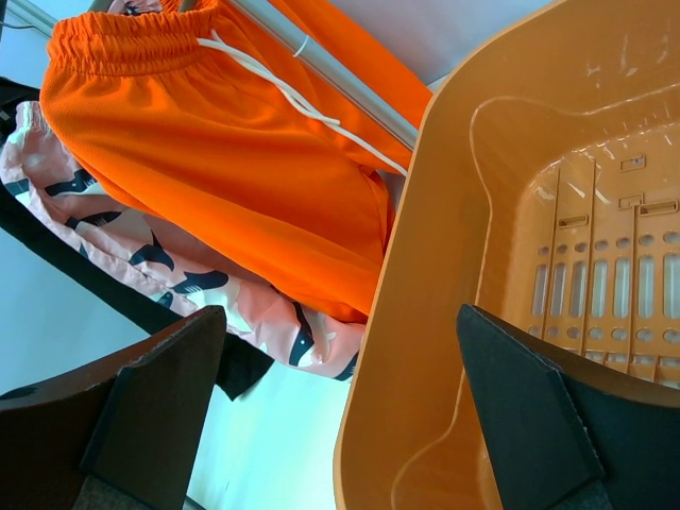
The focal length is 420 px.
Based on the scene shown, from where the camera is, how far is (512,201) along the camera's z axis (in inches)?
16.10

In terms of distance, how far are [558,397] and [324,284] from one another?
1.075ft

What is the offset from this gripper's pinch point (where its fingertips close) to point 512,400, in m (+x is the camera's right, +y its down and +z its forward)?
(0.044, 0.016, -0.045)

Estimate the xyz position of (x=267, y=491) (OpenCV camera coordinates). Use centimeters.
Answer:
(-10.0, 30.0, 53.5)

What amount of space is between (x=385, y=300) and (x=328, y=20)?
401mm

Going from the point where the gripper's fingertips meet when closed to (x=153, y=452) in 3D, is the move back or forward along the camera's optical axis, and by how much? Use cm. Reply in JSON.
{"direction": "back", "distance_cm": 5.4}

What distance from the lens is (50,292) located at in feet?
2.483

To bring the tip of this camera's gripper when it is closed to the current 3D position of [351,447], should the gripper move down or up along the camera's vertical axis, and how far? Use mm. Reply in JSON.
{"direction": "down", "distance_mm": 98}

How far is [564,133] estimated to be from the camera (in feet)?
1.251

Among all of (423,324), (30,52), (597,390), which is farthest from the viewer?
(30,52)

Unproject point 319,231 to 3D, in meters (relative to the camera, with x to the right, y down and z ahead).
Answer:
(-0.028, -0.032, 0.463)

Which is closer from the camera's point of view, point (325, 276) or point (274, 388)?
point (325, 276)

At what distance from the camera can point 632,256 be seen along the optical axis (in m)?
0.322

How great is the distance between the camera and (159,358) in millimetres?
99

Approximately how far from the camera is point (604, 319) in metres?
0.318

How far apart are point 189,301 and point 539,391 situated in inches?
15.02

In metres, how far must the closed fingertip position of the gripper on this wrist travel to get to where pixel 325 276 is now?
0.251

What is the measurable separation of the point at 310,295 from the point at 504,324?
1.059 feet

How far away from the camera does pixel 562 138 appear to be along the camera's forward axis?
0.386 m

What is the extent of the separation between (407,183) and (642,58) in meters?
0.200

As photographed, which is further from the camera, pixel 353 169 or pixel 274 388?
pixel 274 388

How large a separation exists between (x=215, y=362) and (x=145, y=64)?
0.308 meters

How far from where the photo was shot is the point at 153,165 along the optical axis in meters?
0.337

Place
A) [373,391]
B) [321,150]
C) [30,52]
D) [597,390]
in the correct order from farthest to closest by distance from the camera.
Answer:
[30,52]
[321,150]
[373,391]
[597,390]

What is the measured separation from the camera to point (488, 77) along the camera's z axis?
347 mm

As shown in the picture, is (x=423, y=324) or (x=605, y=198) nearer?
(x=423, y=324)

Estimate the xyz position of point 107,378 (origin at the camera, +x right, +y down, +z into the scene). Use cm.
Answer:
(-4.8, 2.4, 8.3)
